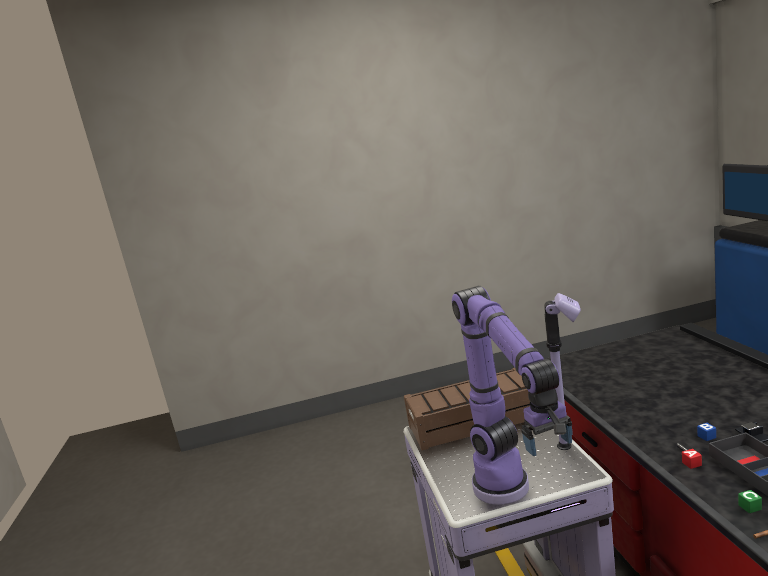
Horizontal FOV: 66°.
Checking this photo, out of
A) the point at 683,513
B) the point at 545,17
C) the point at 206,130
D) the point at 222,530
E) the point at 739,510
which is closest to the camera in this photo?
the point at 739,510

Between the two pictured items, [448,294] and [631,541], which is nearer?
[631,541]

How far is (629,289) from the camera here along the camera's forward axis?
514.0 centimetres

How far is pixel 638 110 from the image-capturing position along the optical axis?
4770 millimetres

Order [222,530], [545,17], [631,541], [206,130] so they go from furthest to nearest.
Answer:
[545,17] > [206,130] > [222,530] > [631,541]

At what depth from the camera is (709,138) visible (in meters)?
4.95

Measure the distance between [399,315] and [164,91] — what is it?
7.794 feet

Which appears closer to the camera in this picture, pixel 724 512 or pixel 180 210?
pixel 724 512

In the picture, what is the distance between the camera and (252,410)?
4.72 m

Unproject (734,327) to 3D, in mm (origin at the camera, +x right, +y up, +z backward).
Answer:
(2505, -282, -4227)

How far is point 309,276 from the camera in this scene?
455.7 centimetres

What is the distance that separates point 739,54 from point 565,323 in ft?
8.12

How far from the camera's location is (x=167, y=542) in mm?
3604

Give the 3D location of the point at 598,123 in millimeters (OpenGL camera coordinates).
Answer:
(1715, 1315, -4729)

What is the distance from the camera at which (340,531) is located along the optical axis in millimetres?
3424

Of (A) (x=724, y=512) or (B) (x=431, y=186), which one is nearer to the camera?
(A) (x=724, y=512)

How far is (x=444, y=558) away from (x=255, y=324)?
105.01 inches

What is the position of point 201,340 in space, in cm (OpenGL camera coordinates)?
(-139.1, -40.0, -450.8)

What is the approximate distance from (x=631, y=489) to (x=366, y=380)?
2656mm

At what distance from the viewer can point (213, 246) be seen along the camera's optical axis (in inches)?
171.78

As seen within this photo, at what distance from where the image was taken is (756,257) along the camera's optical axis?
388.8 centimetres

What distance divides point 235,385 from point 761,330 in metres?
3.80

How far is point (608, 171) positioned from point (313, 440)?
3.20m
